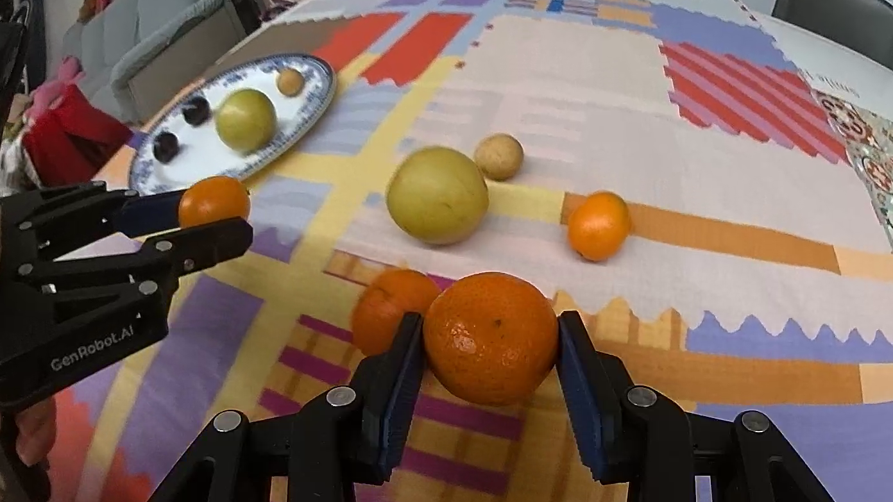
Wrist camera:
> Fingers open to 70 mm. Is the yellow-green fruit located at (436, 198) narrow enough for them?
yes
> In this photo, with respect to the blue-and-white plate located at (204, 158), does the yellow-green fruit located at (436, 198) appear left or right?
right
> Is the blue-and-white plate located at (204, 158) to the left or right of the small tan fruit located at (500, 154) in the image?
left
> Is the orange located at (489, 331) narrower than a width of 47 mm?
yes
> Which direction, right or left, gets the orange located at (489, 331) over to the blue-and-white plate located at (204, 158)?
left
